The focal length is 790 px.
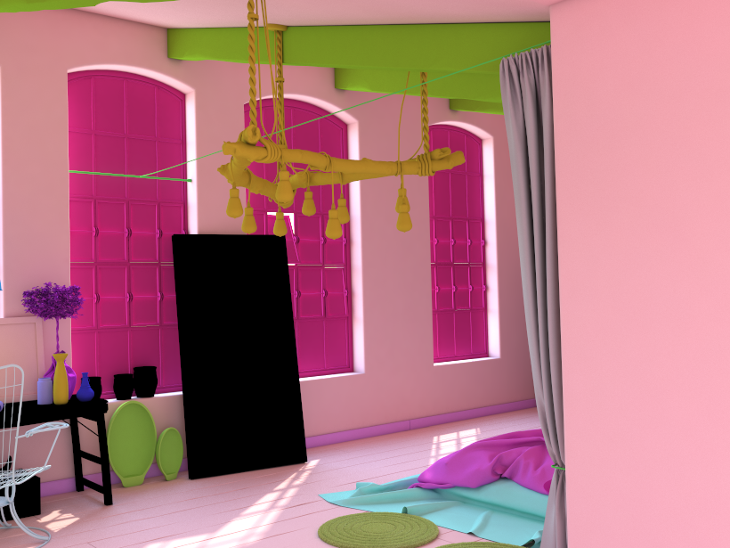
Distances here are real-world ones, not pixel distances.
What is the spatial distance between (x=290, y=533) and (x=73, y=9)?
15.5ft

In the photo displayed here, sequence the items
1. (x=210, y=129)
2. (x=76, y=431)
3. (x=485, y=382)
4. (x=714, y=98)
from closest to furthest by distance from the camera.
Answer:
(x=714, y=98)
(x=76, y=431)
(x=210, y=129)
(x=485, y=382)

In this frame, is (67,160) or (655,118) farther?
(67,160)

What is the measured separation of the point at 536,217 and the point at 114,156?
4669 millimetres

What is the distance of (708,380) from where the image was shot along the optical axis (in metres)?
3.14

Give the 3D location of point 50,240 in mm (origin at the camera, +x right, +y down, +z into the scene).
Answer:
(-2646, -285, 6567)

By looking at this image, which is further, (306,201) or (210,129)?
(210,129)

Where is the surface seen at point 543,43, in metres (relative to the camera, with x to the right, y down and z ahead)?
(0.86, -1.11, 3.82)

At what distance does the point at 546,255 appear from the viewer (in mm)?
3747

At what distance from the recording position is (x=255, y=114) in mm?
4312

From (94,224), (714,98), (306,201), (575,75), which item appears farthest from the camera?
(94,224)

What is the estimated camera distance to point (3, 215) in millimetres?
6327

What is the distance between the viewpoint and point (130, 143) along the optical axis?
729 centimetres

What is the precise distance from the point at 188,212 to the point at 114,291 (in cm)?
106

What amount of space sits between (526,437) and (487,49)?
2.98 meters

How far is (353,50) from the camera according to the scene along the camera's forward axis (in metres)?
5.28

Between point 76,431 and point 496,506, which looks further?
point 76,431

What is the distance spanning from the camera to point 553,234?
374cm

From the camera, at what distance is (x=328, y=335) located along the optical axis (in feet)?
28.7

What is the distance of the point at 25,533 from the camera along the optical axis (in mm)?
5446

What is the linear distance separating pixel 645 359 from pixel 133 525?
3884 mm

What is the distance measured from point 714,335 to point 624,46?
4.17ft

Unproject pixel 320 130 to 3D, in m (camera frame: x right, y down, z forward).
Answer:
(-0.50, -1.59, 8.76)
